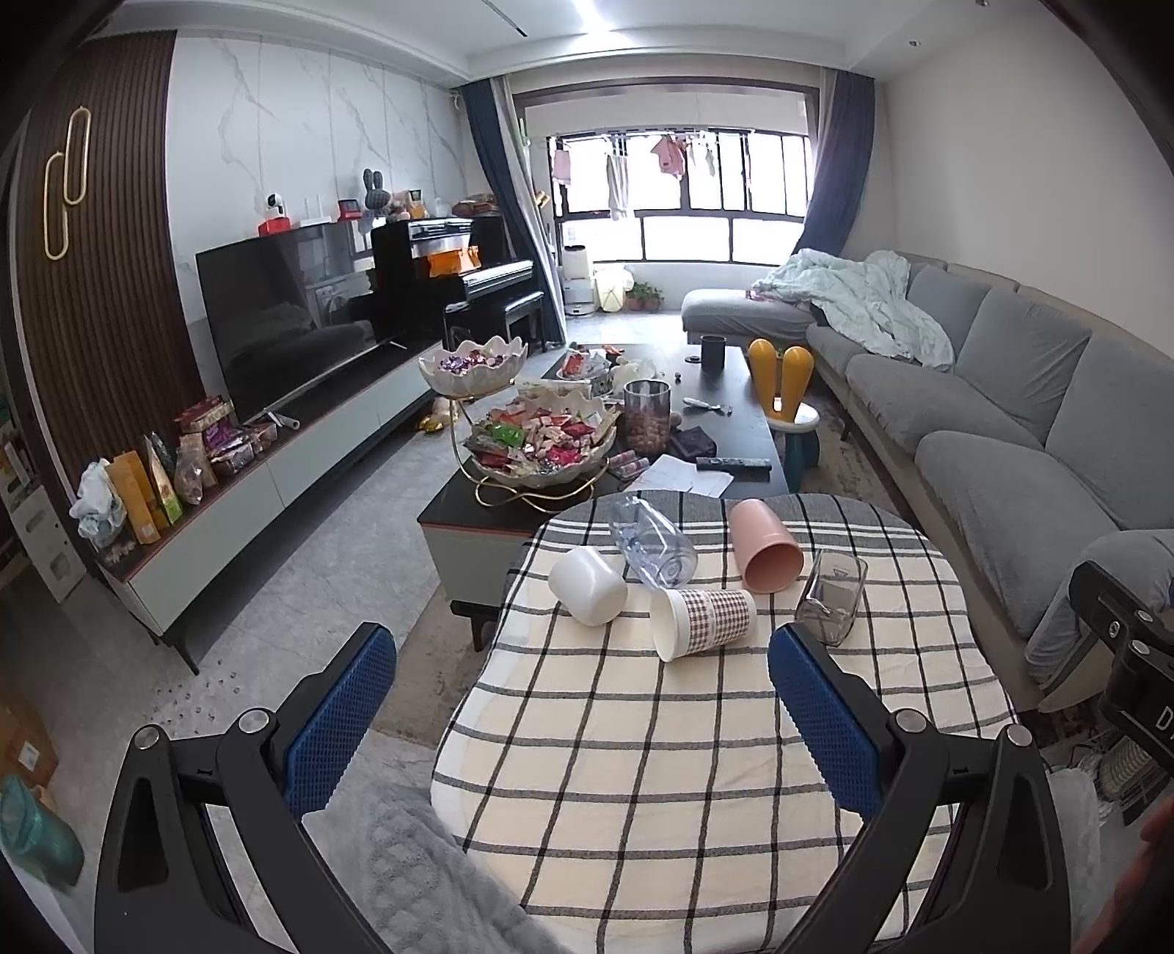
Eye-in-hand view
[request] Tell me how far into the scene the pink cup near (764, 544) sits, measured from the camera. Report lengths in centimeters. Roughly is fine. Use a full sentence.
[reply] The range from the camera to the pink cup near (764, 544) is 45 cm.
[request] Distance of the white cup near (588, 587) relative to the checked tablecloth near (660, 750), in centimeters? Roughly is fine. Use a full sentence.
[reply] The checked tablecloth near (660, 750) and the white cup near (588, 587) are 18 cm apart.
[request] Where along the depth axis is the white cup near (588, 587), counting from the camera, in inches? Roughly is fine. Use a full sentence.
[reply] From the viewpoint of this photo, the white cup near (588, 587) is 18 in away.
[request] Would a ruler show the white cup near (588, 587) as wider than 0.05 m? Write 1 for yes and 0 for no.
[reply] 1
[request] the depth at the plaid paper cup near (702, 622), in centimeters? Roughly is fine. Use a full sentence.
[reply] From the viewpoint of this photo, the plaid paper cup near (702, 622) is 40 cm away.
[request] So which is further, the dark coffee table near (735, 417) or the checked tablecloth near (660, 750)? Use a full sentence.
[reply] Of the dark coffee table near (735, 417) and the checked tablecloth near (660, 750), the camera is farther from the dark coffee table.
